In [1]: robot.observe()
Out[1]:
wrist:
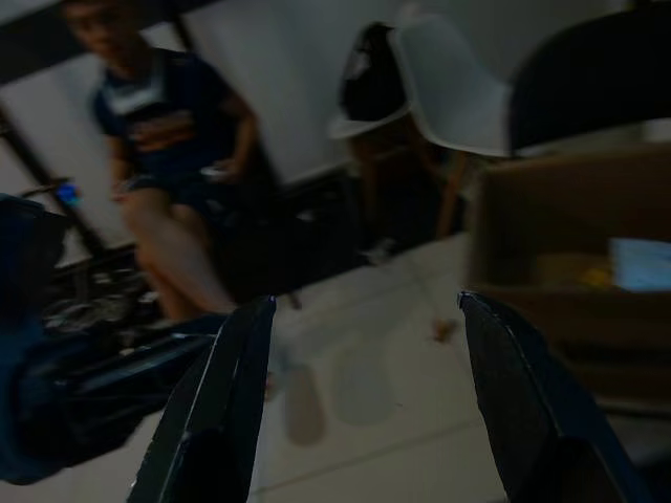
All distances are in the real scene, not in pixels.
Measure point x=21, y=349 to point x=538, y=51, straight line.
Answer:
79 cm
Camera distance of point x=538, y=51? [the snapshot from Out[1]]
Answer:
70 cm
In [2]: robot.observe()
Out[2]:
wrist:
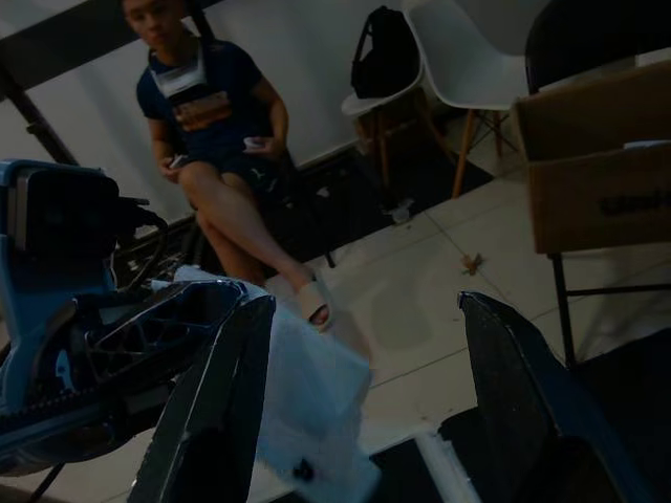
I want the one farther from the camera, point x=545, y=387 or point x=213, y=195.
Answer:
point x=213, y=195
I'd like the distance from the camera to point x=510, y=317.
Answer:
9 cm
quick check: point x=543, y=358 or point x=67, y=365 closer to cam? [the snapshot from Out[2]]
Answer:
point x=543, y=358
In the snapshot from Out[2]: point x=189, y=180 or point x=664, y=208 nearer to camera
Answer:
point x=664, y=208
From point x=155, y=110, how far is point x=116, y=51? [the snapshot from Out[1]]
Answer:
17 cm
